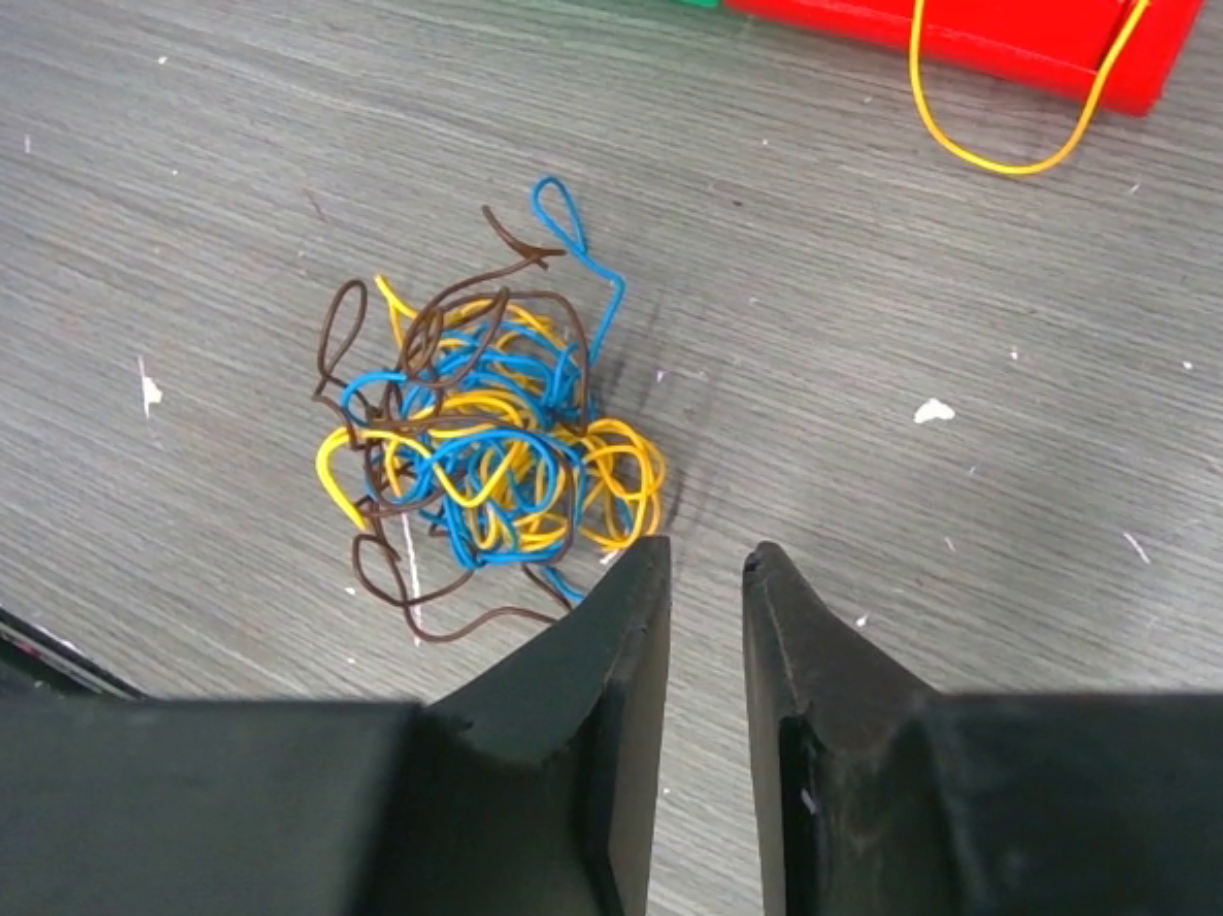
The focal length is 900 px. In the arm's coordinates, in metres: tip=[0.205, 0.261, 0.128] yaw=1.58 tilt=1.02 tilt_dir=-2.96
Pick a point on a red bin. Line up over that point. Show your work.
Red bin: at (1030, 3)
Going straight down, the gripper lands at: (814, 562)
Gap right in the picture ≈ 0.063 m
Gap up in the picture ≈ 0.134 m
Picture right, in the arm's axes = (cos(yaw), sin(yaw)) = (cos(1.58), sin(1.58)) = (-0.009, 1.000)
Picture up, in the arm's axes = (-sin(yaw), cos(yaw)) = (-1.000, -0.009)
Move = gap right × picture right + gap up × picture up = 0.063 × (-0.009, 1.000) + 0.134 × (-1.000, -0.009) = (-0.135, 0.062) m
New position = tip + move = (0.205, 0.261) + (-0.135, 0.062) = (0.070, 0.323) m
Distance to move = √((-0.135)² + 0.062²) = 0.149 m
Lined up before moving (within 0.02 m)? 0.149 ≥ 0.02, so no
